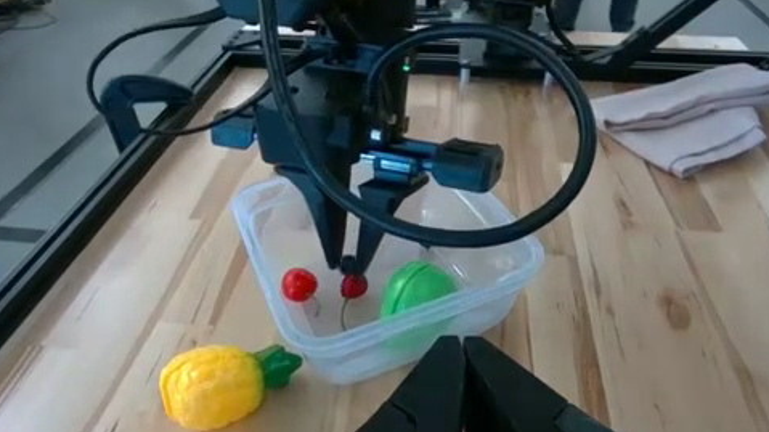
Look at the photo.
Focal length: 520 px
> Report the horizontal and vertical correction that brings the gripper in line with the yellow fruit. (in cm)
left: 12.6 centimeters / down: 9.9 centimeters
> How far apart are the fingertips and the tiny red cherry located at column 299, row 285 in cm?
27.1 centimeters
> Robot, how far forward along the approach axis is the yellow fruit from your fingertips in cm?
15.6 centimeters
